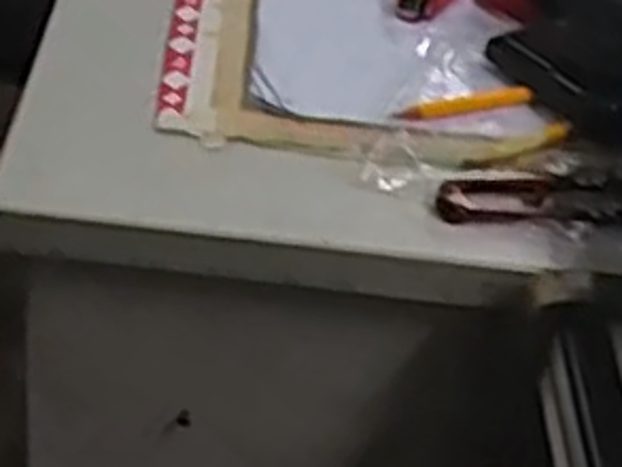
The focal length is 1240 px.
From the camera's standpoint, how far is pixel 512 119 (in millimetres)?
584

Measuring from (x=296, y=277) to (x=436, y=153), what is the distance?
0.092 m

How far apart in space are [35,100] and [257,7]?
136mm

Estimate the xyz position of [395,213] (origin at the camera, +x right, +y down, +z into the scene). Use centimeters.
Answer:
(3.6, -0.9, 54.1)

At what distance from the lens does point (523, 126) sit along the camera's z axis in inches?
22.95

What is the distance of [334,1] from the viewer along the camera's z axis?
25.57 inches

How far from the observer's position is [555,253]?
1.754 ft

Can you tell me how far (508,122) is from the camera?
1.912 feet

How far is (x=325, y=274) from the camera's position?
520 mm

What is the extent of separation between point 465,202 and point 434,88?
73 millimetres

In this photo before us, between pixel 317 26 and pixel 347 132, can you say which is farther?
pixel 317 26

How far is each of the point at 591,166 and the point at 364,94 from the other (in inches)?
4.32

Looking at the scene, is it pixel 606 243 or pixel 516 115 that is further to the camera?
pixel 516 115

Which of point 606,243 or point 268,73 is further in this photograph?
point 268,73

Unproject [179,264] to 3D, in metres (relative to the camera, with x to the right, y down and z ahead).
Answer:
(-0.055, 0.013, 0.515)

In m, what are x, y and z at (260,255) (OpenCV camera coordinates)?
(-0.021, 0.009, 0.516)

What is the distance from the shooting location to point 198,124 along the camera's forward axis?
566mm

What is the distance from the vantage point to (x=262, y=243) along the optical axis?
0.514 meters

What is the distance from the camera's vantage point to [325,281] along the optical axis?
52.0 cm

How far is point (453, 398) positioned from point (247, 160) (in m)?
0.159
